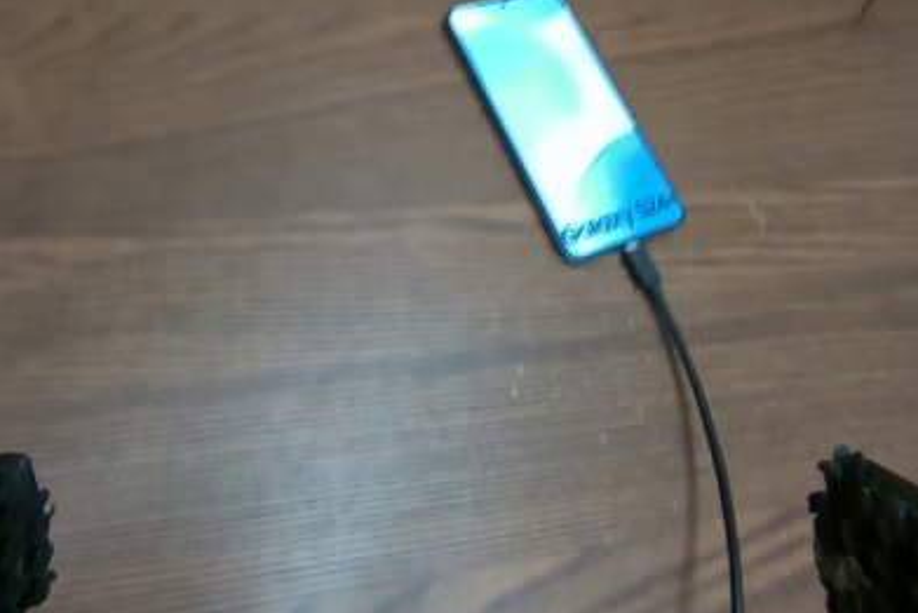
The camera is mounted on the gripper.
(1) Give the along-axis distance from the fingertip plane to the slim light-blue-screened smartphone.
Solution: 298 millimetres
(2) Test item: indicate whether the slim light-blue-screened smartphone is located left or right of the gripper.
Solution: right
